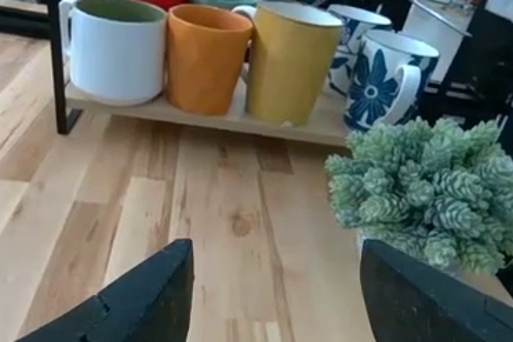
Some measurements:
| the orange mug at (x=207, y=32) - width | 7.9 cm |
| the orange mug at (x=207, y=32) z distance from camera | 43.4 cm |
| the orange mug at (x=207, y=32) real-world length | 12.2 cm |
